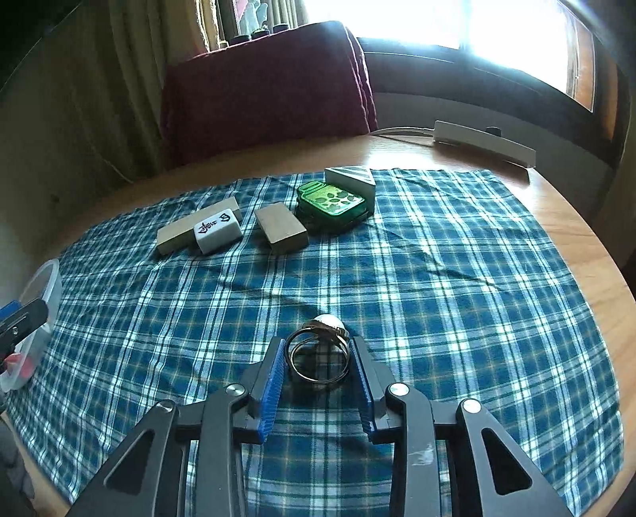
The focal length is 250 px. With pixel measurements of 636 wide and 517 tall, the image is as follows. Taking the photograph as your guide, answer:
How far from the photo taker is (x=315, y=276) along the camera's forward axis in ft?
0.546

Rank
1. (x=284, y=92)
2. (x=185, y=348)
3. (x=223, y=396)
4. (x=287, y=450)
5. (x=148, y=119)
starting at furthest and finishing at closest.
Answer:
(x=148, y=119), (x=284, y=92), (x=185, y=348), (x=287, y=450), (x=223, y=396)

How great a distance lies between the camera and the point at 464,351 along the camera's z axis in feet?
0.392

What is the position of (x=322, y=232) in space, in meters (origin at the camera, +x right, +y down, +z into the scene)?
(0.003, -0.037, 0.195)

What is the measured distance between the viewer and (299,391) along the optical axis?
0.384 feet

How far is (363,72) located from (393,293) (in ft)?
1.410

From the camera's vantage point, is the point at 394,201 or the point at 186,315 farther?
the point at 394,201

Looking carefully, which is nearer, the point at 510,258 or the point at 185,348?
the point at 185,348

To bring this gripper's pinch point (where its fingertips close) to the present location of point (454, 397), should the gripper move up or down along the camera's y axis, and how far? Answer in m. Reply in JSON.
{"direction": "down", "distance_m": 0.027}

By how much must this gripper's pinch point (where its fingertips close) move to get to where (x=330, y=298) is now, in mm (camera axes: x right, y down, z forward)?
(6, -24, 25)

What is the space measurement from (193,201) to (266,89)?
276 mm

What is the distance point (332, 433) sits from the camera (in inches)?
3.97

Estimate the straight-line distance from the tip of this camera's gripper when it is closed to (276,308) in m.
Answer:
0.041

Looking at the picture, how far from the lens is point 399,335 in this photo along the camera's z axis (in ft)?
0.434

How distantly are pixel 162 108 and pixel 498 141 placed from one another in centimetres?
71.5

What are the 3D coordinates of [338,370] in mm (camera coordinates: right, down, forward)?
(10, 49, 123)

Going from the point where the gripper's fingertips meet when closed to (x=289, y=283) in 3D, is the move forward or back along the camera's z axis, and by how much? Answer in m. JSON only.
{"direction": "forward", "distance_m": 0.035}

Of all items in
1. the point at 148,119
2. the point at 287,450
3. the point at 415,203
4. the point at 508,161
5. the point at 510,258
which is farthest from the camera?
the point at 148,119

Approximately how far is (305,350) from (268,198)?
17.4 centimetres

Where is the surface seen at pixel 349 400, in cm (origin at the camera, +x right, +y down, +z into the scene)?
(1.5, 6.2, 11.1)

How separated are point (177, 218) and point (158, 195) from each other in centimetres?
13.5

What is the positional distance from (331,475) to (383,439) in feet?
0.158

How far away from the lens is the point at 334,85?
327 mm

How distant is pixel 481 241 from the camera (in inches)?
6.81

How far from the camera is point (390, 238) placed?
183mm

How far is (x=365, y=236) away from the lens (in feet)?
0.615

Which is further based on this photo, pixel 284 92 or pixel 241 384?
pixel 284 92
